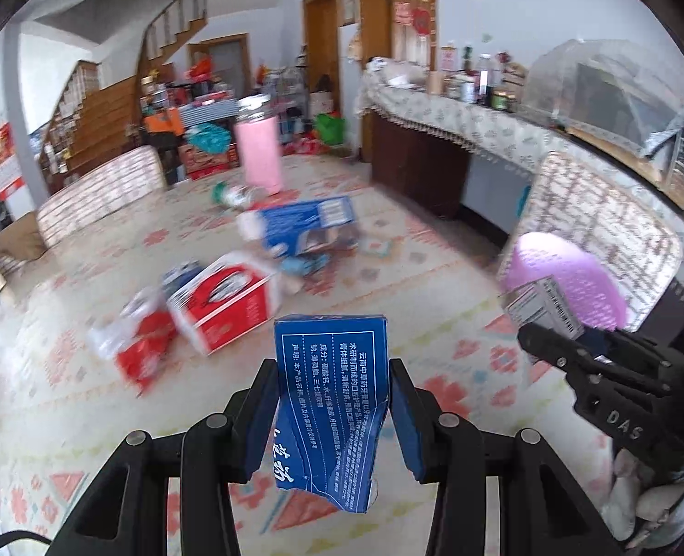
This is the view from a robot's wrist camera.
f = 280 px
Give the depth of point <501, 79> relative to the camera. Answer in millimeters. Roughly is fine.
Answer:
986 mm
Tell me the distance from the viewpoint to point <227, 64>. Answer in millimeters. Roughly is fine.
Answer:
3468 mm
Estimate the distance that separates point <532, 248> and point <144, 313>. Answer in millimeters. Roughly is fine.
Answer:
543 mm
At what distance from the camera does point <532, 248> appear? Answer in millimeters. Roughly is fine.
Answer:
379 mm
